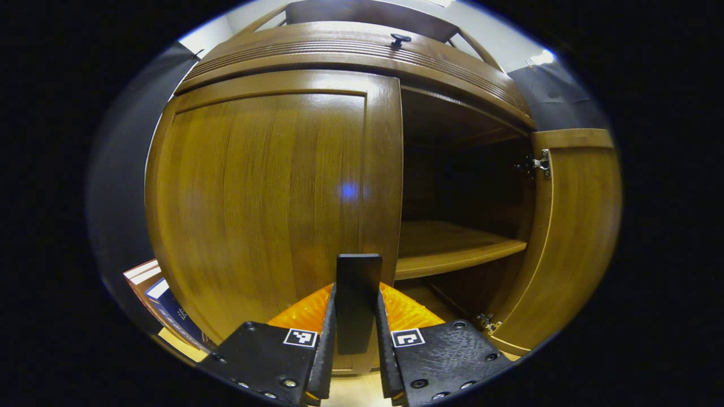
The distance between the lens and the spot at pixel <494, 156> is 0.290 m.
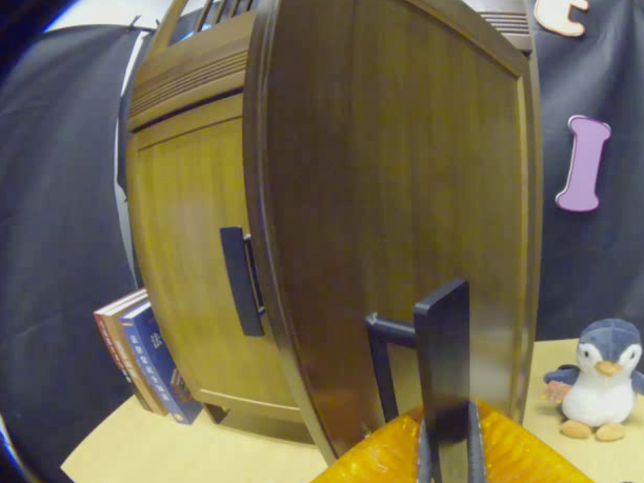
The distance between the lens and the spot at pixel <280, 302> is 0.116 m.
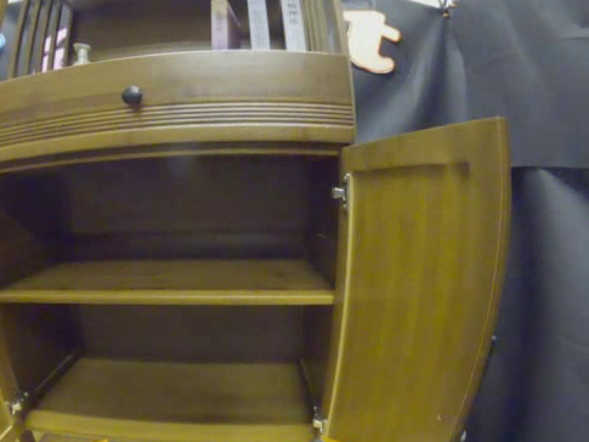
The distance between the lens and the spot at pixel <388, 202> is 0.392 m.
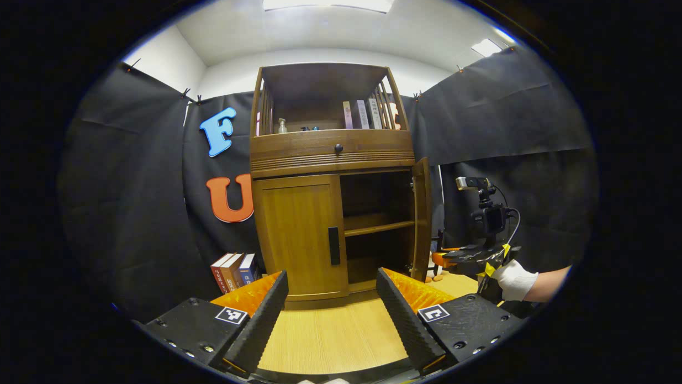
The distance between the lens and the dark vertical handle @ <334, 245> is 0.546 m.
